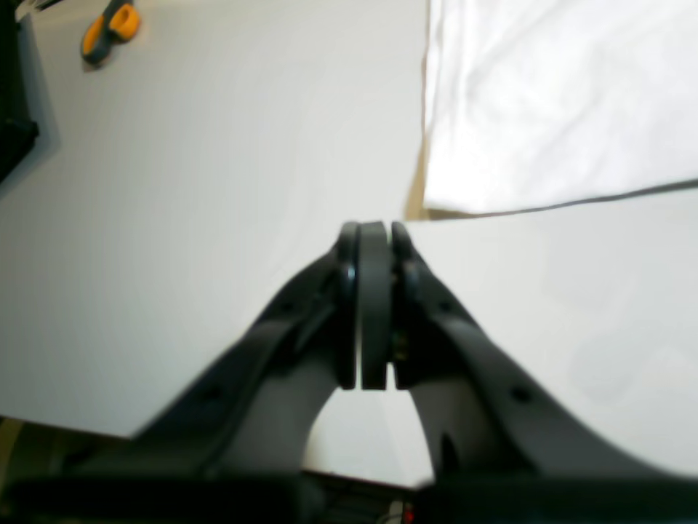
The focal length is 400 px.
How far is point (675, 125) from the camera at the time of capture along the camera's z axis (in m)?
0.159

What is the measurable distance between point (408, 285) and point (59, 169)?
1.354ft

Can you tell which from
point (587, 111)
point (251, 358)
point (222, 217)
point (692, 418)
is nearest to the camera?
point (251, 358)

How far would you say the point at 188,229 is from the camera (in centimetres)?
27.1

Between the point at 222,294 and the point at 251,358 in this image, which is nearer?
the point at 251,358

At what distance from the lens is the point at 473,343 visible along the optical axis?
0.246 ft

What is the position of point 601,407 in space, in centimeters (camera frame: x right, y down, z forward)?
(9.1, 5.2, 13.5)

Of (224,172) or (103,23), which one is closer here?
(224,172)

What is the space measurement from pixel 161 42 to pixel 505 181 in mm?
381

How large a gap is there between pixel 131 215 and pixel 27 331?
0.114 meters

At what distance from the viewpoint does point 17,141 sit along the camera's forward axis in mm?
401

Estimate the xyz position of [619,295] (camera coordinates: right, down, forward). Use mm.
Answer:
(105, 13, 146)

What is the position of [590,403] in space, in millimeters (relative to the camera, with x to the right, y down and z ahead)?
(87, 51, 137)

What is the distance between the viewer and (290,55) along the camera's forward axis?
29.9cm

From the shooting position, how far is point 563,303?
0.154m

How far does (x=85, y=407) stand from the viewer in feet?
0.810

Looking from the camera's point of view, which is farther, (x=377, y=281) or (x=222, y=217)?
(x=222, y=217)

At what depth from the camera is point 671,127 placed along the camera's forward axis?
0.160 meters

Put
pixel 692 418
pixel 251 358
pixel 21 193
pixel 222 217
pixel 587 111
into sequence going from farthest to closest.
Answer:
pixel 21 193, pixel 222 217, pixel 587 111, pixel 692 418, pixel 251 358

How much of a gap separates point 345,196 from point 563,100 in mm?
120

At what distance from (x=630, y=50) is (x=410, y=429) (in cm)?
20.5

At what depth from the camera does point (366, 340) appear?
9.6 cm

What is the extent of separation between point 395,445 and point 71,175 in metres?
0.371
